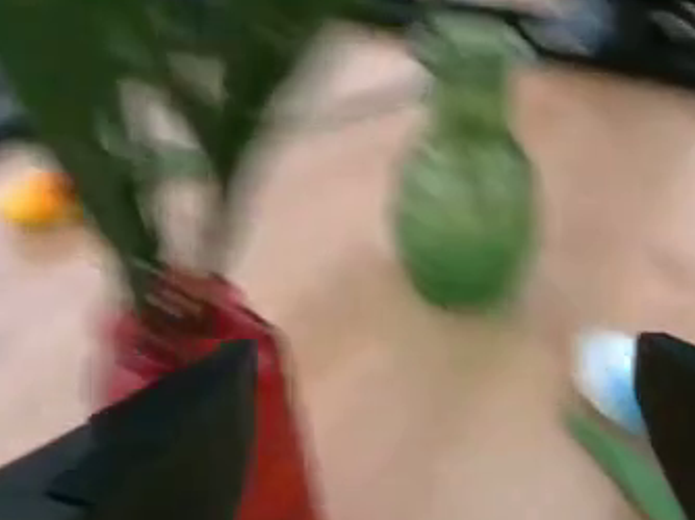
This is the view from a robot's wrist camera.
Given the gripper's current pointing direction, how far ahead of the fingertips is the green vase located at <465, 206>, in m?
about 0.209 metres
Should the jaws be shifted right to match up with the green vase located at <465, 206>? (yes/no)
yes
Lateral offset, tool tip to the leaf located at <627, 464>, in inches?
right: 3.6 inches
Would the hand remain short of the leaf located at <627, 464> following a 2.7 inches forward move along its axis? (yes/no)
yes
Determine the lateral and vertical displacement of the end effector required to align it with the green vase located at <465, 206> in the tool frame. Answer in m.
right: 0.029 metres, then down: 0.032 metres
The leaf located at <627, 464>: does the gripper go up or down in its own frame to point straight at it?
down
